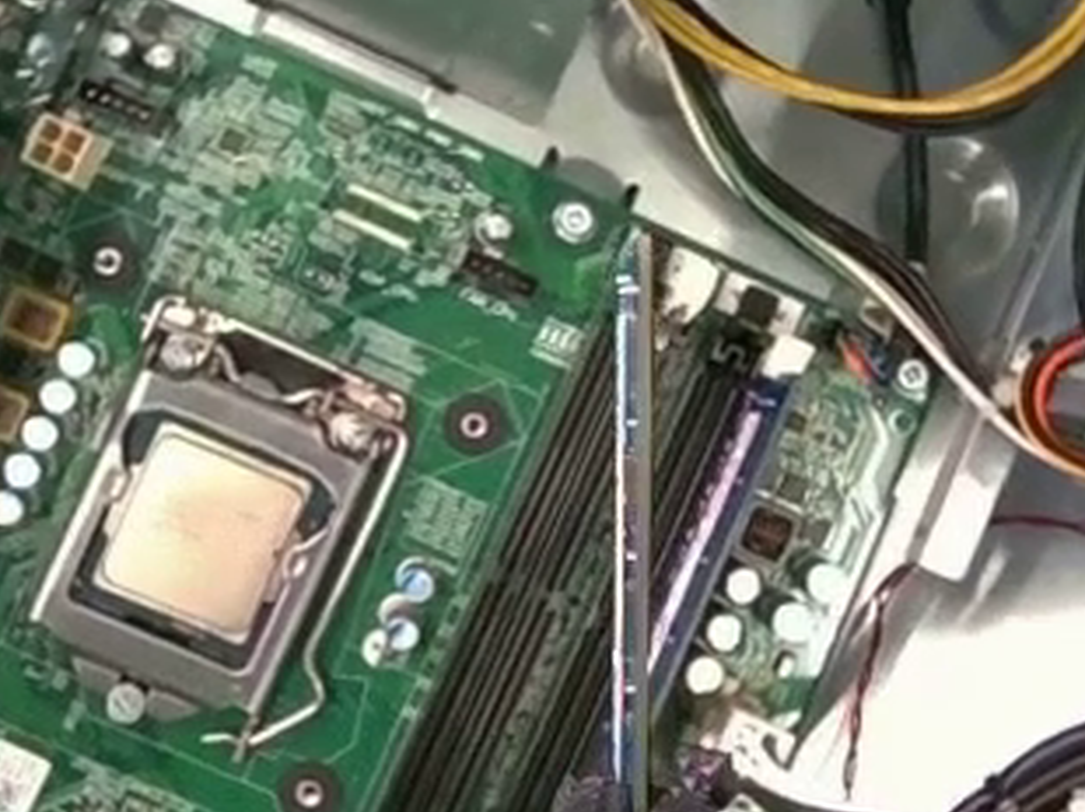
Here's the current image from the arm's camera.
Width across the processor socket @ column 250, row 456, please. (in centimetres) 4.9
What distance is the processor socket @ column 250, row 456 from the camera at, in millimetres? 255
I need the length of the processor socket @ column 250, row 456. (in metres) 0.071
